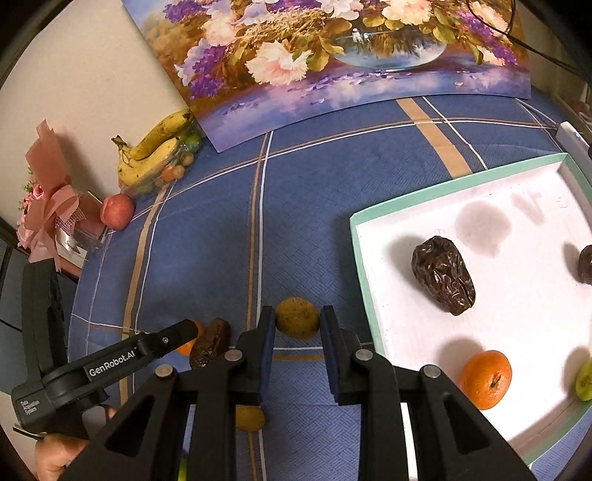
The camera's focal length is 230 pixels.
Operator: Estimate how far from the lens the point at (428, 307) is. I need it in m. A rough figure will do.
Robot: 0.14m
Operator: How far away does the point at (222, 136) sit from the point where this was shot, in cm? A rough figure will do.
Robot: 32cm
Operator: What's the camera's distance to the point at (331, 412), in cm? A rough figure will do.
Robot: 13cm
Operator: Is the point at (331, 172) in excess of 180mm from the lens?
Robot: yes
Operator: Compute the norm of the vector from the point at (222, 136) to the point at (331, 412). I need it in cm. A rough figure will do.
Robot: 38cm
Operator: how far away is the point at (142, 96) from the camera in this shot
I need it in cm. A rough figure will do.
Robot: 28cm
